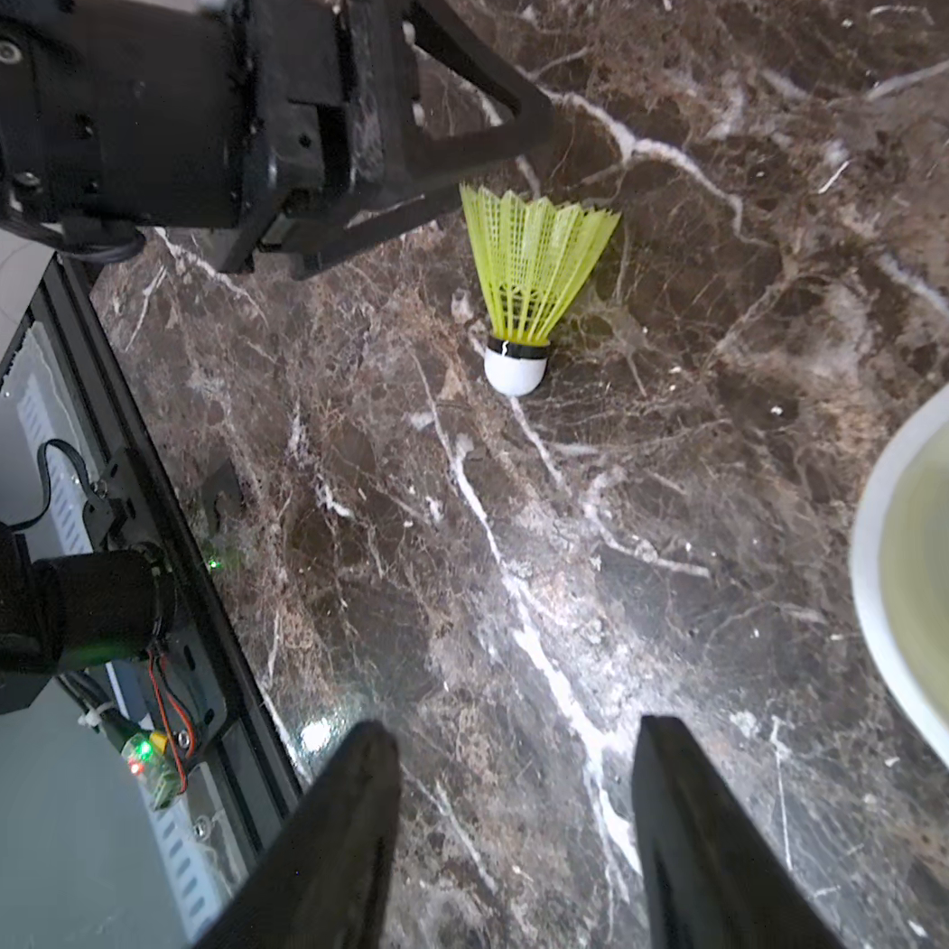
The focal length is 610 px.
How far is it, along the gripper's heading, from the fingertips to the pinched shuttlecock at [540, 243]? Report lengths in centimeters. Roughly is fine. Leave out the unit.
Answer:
16
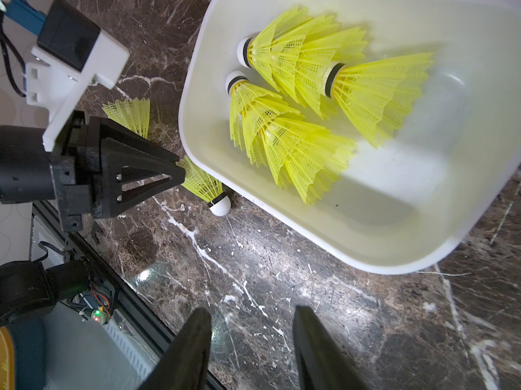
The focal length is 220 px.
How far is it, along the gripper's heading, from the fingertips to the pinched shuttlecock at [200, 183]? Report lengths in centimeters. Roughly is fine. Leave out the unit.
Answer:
17
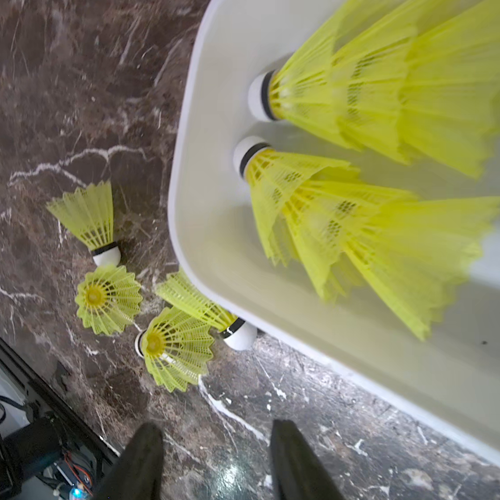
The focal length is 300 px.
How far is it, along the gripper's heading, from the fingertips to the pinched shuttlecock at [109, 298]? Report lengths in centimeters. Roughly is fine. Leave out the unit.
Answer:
19
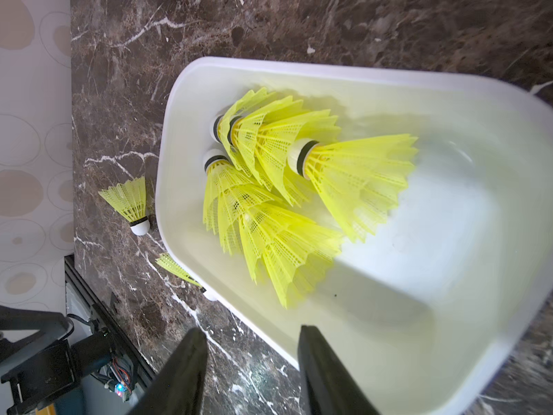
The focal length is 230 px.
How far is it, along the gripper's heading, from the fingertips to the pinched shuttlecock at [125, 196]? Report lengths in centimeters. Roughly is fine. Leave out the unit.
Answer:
23
